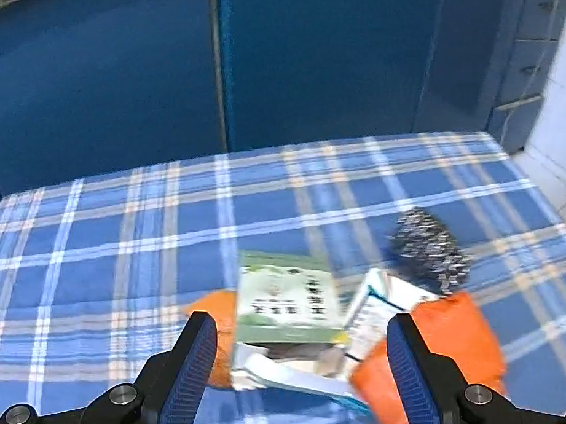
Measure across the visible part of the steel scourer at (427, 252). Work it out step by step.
True size ~ 3.9 cm
Endpoints: (407, 268), (451, 234)
Apparent size = sqrt((451 - 407)**2 + (268 - 234)**2) = 56 px
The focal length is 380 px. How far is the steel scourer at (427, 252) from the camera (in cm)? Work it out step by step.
Depth = focal length * true size / apparent size = 380 * 3.9 / 56 = 26.5 cm
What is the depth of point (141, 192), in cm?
32.6
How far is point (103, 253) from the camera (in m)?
0.276
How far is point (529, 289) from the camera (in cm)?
26.1
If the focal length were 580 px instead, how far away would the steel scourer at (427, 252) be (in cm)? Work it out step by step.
Depth = focal length * true size / apparent size = 580 * 3.9 / 56 = 40.4 cm
